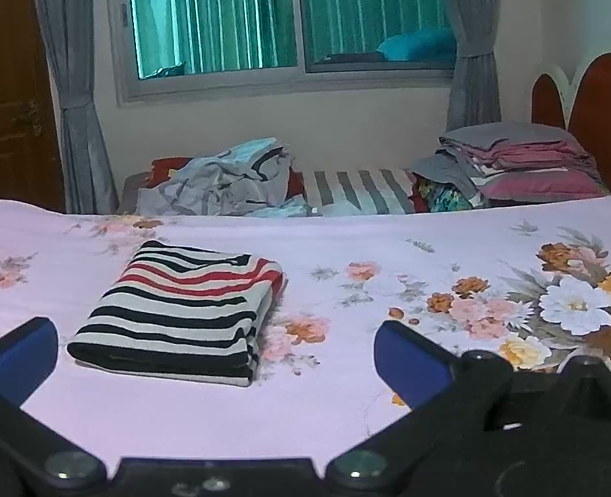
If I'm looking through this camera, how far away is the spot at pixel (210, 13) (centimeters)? around 212.7 centimeters
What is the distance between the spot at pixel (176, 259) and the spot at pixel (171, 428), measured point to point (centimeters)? around 32.4 centimeters
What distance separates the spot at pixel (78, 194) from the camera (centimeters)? around 213.1 centimeters
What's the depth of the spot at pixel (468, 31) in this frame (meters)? around 2.036 meters
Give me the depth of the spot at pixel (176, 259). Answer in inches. around 28.7 inches
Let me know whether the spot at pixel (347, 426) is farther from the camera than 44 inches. no
